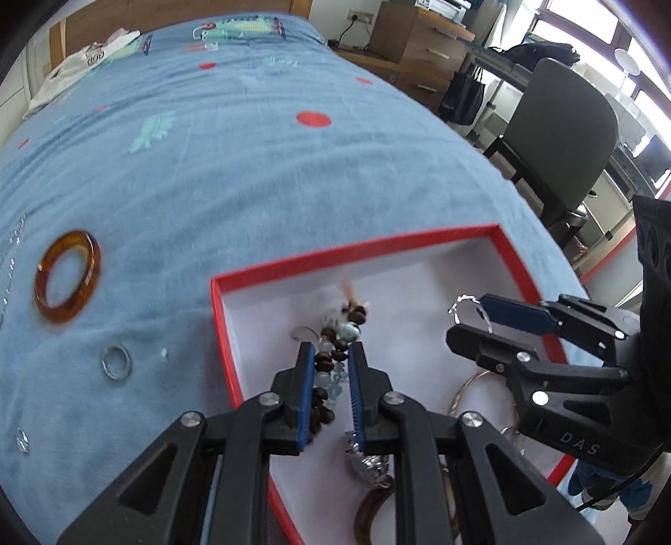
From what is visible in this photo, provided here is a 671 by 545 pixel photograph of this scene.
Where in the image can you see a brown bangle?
(368,515)

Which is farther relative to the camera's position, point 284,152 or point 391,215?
point 284,152

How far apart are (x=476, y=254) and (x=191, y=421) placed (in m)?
0.21

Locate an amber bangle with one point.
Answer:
(68, 276)

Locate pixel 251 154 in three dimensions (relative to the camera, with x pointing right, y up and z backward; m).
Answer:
(-0.078, 0.112, -0.217)

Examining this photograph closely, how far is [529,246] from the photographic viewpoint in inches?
9.33

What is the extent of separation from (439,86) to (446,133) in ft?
4.62

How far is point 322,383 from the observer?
11.6 cm

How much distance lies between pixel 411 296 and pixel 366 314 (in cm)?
4.3

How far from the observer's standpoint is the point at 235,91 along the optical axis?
0.31 meters

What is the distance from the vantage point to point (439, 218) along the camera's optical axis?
21.8 cm

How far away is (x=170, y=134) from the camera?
21.8 cm

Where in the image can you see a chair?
(558, 137)

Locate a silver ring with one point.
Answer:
[117, 361]

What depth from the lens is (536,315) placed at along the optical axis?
12.5 centimetres

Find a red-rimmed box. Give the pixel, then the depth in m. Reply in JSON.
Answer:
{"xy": [356, 251], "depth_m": 0.137}

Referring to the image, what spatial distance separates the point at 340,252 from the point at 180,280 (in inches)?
3.85

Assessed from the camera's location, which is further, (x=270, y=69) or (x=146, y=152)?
(x=270, y=69)

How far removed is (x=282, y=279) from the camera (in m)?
0.13

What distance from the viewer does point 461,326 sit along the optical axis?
0.418ft

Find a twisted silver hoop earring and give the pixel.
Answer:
(464, 307)

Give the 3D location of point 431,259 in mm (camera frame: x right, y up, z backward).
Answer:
(70, 10, -180)

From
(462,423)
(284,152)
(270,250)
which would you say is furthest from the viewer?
(284,152)
